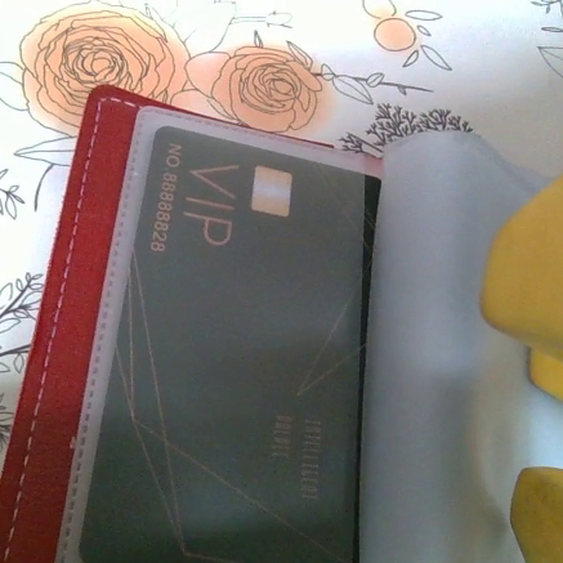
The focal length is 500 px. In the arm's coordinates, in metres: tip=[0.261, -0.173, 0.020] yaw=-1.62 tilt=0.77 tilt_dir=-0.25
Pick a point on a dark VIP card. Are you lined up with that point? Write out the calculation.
Dark VIP card: at (224, 473)
Going straight down, the gripper lands at: (264, 493)
Gap right in the image ≈ -0.008 m
Gap up in the image ≈ 0.004 m
Image right, in the arm's axes = (cos(yaw), sin(yaw)) = (cos(-1.62), sin(-1.62)) = (-0.049, -0.999)
Image up, in the arm's axes = (-sin(yaw), cos(yaw)) = (0.999, -0.049)
Move = gap right · image right + gap up · image up = -0.008 · (-0.049, -0.999) + 0.004 · (0.999, -0.049) = (0.004, 0.008) m
Target = tip + move = (0.261, -0.173) + (0.004, 0.008) = (0.265, -0.165) m
Length of the move = √(0.004² + 0.008²) = 0.009 m
Lined up (within 0.02 m)? 0.009 < 0.02, so yes
